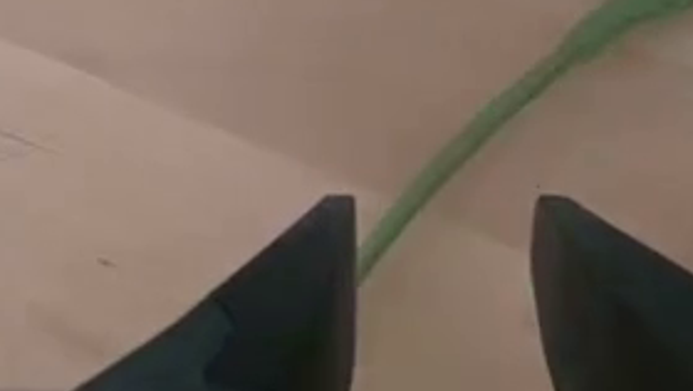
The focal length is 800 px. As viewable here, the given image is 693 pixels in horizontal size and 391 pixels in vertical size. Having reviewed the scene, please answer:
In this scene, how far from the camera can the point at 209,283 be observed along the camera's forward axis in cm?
16.2

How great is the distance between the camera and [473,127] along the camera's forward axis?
0.16m

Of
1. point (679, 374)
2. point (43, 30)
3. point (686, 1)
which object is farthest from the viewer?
point (43, 30)

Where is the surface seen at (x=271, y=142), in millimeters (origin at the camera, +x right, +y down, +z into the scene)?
(-15, -11, 163)

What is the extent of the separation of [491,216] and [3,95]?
4.10 inches

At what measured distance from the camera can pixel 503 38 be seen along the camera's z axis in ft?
0.52

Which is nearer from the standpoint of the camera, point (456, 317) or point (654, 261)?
point (654, 261)

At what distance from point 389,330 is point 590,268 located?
0.08m

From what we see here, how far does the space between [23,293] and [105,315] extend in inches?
0.69

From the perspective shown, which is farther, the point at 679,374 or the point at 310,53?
the point at 310,53

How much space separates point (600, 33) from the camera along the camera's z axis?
0.15m

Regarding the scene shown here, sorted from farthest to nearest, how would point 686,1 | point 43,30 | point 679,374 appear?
point 43,30
point 686,1
point 679,374

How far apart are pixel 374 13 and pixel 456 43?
0.02 m

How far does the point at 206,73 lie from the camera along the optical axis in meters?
0.17

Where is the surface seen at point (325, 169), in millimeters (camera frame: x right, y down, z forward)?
(-4, -6, 161)

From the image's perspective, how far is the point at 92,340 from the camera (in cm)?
16.3

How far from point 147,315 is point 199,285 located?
12 millimetres

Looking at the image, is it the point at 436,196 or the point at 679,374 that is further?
the point at 436,196

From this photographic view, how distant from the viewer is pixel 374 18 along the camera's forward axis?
0.534ft

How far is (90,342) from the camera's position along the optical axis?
0.535 ft

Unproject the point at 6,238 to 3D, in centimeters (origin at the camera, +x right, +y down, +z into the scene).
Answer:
(-6.9, 0.8, 16.7)

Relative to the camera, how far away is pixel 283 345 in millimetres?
65

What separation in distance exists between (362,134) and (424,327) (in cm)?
3.9
